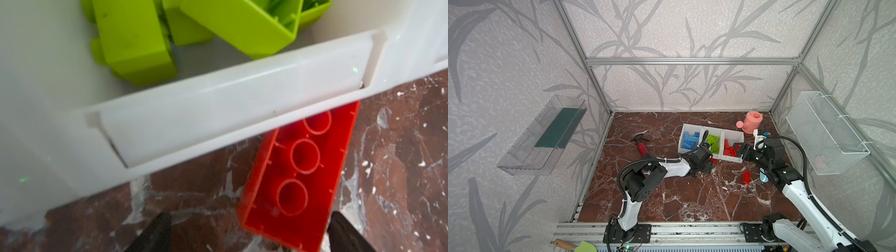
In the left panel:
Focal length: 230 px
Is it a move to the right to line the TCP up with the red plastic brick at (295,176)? yes
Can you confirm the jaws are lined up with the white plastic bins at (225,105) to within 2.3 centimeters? no
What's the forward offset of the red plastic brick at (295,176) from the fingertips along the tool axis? The red plastic brick at (295,176): 0.9 centimeters.
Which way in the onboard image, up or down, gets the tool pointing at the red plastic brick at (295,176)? Up, in its own frame.
